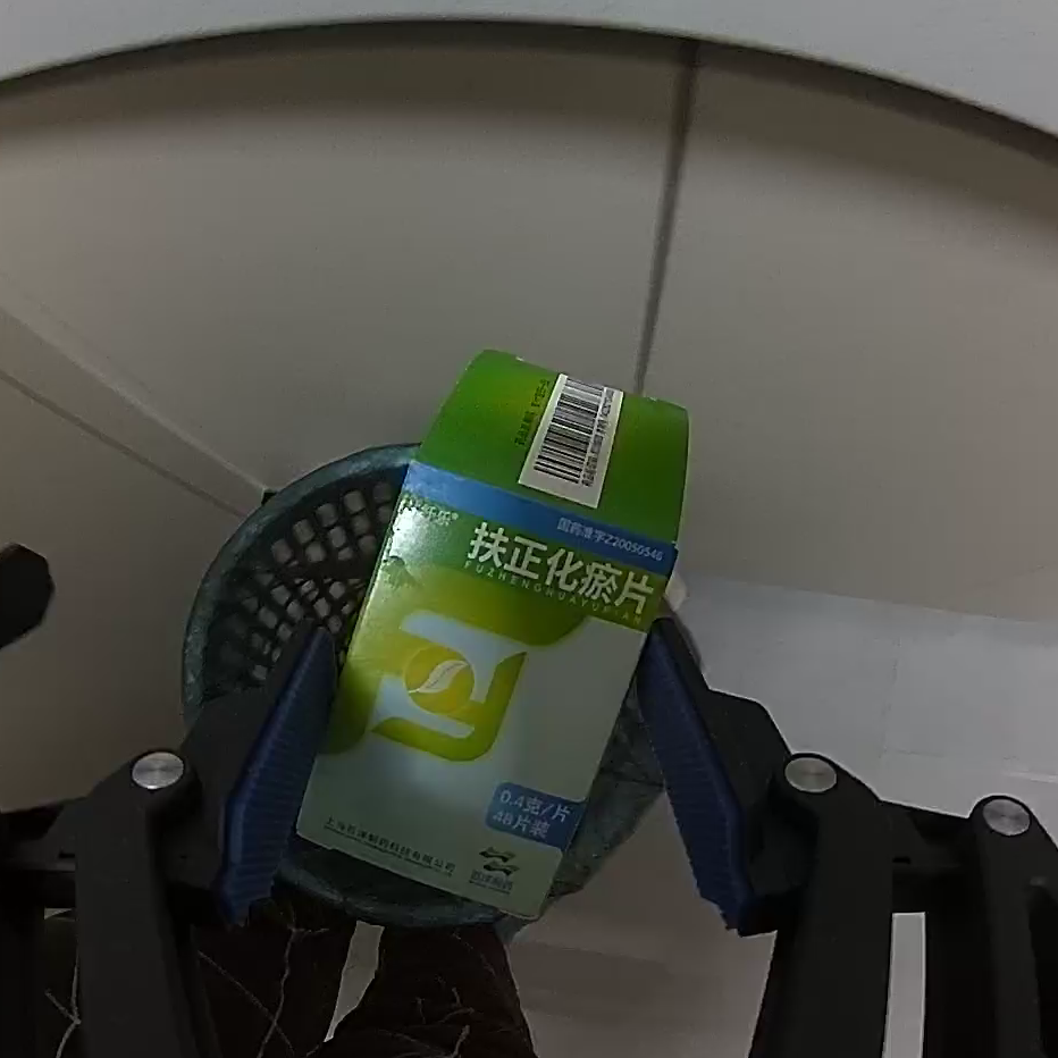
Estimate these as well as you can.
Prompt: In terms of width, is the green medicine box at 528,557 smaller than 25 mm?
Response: No.

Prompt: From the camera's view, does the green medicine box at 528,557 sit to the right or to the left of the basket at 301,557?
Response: right

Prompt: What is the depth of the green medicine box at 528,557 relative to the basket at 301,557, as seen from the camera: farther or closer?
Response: closer

